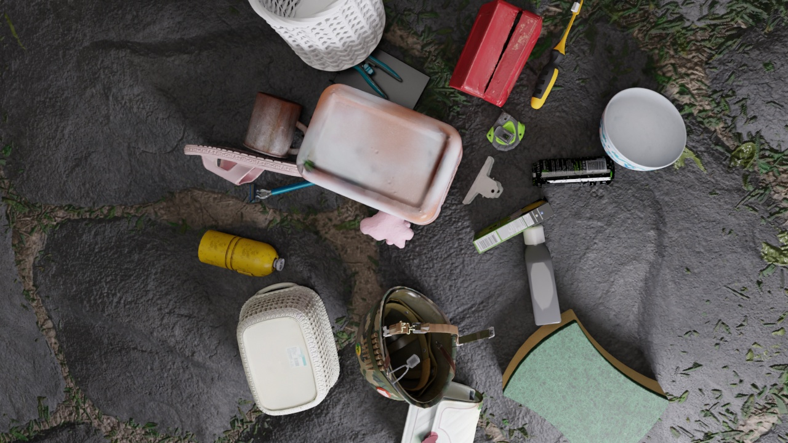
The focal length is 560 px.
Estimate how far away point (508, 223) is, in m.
1.014
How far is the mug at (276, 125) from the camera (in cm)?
107.3
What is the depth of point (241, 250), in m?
1.109
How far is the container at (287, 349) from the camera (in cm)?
112.5
